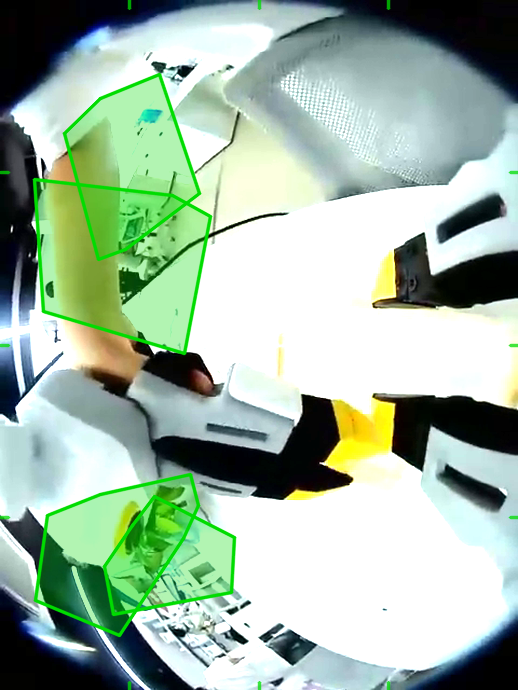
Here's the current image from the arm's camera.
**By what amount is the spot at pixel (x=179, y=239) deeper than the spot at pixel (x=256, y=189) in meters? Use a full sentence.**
Relative to the spot at pixel (x=256, y=189), the spot at pixel (x=179, y=239) is further back by 0.971 m.

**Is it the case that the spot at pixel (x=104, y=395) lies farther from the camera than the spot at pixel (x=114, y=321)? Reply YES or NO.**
NO

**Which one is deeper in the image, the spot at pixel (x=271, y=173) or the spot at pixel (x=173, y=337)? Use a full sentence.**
Of the pair the spot at pixel (x=173, y=337) and the spot at pixel (x=271, y=173), the one farther out is the spot at pixel (x=271, y=173).

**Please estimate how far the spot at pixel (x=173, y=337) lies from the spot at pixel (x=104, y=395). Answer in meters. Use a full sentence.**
Taking depth into account, the spot at pixel (x=173, y=337) and the spot at pixel (x=104, y=395) are 0.506 m apart.

